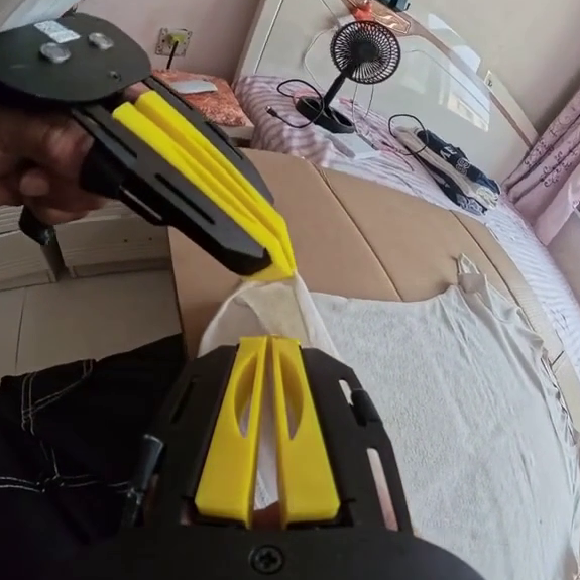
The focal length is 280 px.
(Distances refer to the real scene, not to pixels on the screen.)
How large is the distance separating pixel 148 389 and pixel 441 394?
0.295 meters

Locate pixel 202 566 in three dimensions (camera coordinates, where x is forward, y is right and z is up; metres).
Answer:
(0.033, -0.015, -0.049)

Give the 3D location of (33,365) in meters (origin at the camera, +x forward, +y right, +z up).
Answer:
(0.618, -0.776, -0.193)

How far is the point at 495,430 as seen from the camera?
282 mm

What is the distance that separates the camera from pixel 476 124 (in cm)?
135.7

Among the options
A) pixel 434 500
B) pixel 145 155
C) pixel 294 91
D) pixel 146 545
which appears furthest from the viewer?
pixel 294 91

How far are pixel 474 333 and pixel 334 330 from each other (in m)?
0.272

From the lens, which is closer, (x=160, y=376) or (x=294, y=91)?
(x=160, y=376)

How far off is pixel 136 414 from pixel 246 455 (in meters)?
0.176

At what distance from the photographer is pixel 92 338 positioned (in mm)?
747

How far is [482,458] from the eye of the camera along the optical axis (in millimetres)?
246

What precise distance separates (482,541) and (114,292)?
1.105 meters

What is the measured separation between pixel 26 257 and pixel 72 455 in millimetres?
874

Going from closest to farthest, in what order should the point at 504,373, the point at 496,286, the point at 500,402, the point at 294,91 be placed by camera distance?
the point at 500,402, the point at 504,373, the point at 496,286, the point at 294,91

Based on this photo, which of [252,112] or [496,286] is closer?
[496,286]

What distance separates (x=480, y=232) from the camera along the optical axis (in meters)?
0.804

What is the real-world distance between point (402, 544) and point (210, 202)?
0.118 m

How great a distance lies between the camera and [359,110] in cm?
97.6

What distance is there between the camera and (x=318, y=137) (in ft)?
2.112

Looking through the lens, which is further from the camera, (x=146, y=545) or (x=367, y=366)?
(x=367, y=366)

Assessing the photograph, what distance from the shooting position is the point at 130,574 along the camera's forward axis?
29 mm

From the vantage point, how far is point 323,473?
6.0cm

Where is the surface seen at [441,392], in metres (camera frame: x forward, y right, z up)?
(0.276, 0.170, -0.106)
